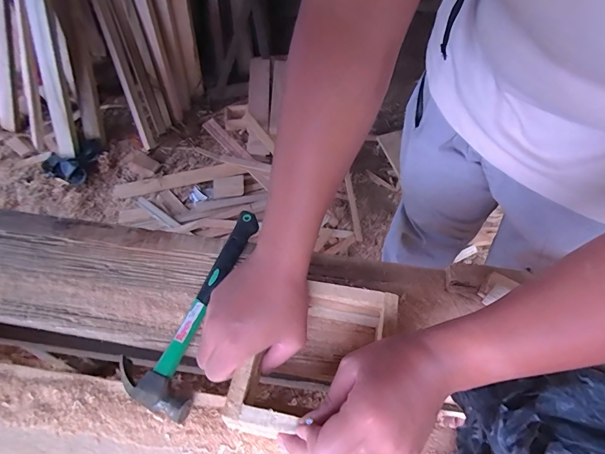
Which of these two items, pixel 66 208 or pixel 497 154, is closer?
pixel 497 154

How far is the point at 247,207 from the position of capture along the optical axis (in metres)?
1.347

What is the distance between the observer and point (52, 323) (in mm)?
450

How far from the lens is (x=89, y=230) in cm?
52.3

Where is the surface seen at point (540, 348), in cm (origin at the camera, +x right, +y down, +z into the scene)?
(18.1, 9.2, 27.7)

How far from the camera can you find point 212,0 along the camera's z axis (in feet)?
5.176

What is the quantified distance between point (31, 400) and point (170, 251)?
218 mm

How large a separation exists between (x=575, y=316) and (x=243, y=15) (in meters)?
1.825

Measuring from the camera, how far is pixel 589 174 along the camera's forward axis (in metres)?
0.406

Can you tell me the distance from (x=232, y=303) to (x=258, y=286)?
0.029 metres

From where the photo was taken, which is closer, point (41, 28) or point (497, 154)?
point (497, 154)

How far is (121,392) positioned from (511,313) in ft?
1.306

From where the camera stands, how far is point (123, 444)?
371 millimetres

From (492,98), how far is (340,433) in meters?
0.407

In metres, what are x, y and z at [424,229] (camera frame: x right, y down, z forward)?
(0.255, 0.005, 0.762)

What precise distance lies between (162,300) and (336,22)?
372 millimetres

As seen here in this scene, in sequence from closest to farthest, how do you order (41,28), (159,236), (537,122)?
(537,122)
(159,236)
(41,28)

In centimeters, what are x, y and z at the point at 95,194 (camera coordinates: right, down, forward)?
(-78.5, -12.2, 138.4)

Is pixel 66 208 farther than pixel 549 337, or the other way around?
pixel 66 208

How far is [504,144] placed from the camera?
456 mm

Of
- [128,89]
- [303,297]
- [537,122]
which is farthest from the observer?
[128,89]

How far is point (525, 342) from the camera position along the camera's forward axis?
28.1 cm

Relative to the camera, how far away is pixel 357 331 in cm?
43.8
